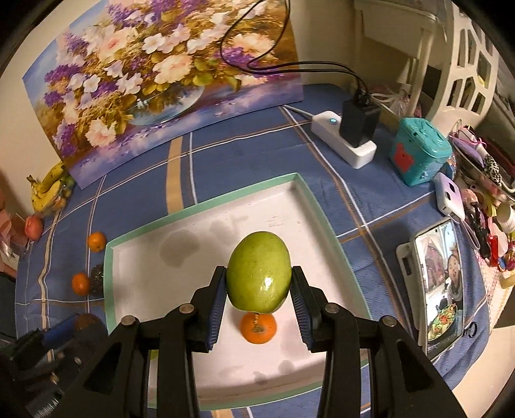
### Looking at the gripper camera image, is the green fruit near (258,277) narrower than 2 cm? True or false?
False

### quick depth q: does the orange near (258,328) need to go farther from the cam or closer to the cam to get to the white tray near (156,266)?
Farther

### To get to the white power strip, does the orange near (258,328) need to travel up or down in the frame?
Up

### Which way along the image's horizontal axis does the orange near (258,328) need to go to meet the teal box near (417,154)? Reply with left or right.
Right

